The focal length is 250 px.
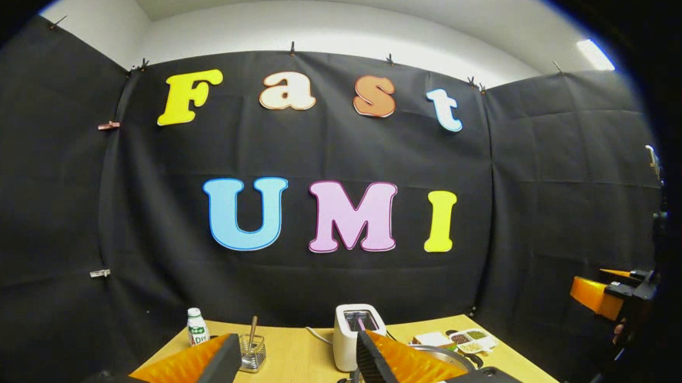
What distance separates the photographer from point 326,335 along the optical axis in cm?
75.7

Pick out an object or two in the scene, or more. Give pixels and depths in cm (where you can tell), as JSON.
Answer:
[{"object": "smooth white toaster", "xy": [349, 331], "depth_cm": 55.1}, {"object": "small white bottle", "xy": [197, 325], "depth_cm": 50.2}, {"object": "clear square glass holder", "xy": [252, 351]}]

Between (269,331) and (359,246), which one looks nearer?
(269,331)

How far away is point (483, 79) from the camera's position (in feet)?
4.366

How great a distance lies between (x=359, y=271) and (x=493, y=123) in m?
1.213

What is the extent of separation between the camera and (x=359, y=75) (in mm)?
1109

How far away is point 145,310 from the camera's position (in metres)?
0.702

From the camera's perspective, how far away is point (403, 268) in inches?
40.21

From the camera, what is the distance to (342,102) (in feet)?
3.497

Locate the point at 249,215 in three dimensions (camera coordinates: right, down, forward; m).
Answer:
(-0.356, 0.102, 0.918)

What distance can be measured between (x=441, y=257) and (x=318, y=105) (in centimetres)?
95.0

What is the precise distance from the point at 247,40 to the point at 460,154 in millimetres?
1292

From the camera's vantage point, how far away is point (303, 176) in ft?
3.226

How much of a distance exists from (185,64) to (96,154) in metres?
0.675

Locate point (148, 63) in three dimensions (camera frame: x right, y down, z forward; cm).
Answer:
(-102.6, -91.5, 91.6)

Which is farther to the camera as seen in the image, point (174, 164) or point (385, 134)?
point (385, 134)

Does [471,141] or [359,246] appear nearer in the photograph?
[359,246]

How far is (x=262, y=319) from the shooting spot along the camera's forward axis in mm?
874
